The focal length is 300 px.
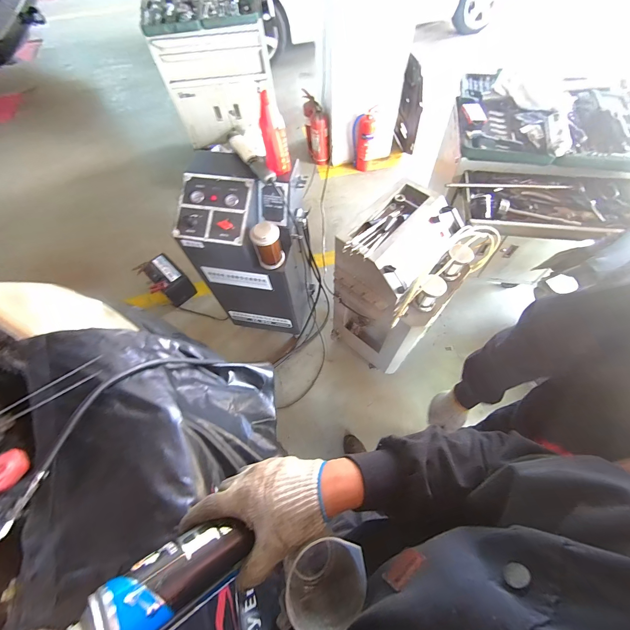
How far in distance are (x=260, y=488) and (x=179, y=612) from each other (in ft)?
0.376

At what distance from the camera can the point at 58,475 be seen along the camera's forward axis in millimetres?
567

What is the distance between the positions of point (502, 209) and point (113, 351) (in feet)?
4.400

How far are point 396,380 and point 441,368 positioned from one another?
0.275 m

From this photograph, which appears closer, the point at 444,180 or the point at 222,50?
the point at 444,180

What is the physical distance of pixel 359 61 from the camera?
1919mm

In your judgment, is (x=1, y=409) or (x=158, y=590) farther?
(x=1, y=409)

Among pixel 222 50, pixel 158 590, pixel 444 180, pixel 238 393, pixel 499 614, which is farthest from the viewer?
pixel 222 50

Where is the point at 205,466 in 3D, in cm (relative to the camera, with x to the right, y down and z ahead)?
(-24.0, 33.4, 66.8)

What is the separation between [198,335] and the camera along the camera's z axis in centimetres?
180.5

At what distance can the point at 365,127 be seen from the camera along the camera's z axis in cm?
223.3

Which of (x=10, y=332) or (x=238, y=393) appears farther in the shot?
(x=238, y=393)

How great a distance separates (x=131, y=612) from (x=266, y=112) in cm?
109.9

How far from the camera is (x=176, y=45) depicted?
1887 millimetres

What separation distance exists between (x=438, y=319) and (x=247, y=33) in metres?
2.190

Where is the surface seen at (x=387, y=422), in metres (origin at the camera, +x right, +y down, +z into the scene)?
(0.399, 0.585, 1.609)

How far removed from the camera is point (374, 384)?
5.586 feet

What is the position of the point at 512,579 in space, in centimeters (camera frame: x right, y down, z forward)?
(13.9, 18.5, 20.9)

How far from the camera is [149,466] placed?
0.604 metres

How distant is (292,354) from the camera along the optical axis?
1837 millimetres

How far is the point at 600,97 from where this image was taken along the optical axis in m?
1.086

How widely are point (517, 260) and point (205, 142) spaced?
8.115 feet

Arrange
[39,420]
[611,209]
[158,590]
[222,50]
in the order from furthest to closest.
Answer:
[222,50] > [611,209] > [39,420] > [158,590]
